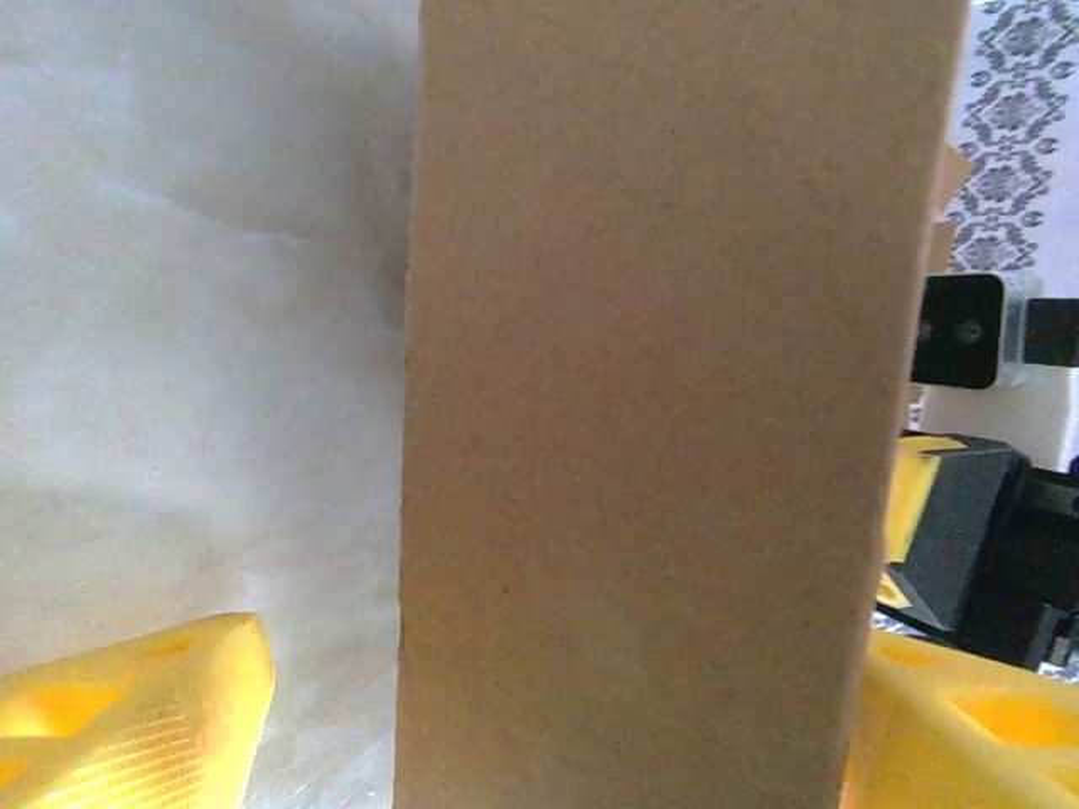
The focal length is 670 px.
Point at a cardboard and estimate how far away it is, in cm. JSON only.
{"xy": [676, 194], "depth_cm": 5.8}
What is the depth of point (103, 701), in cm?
7.1
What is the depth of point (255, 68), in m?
0.09
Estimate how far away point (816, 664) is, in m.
0.06
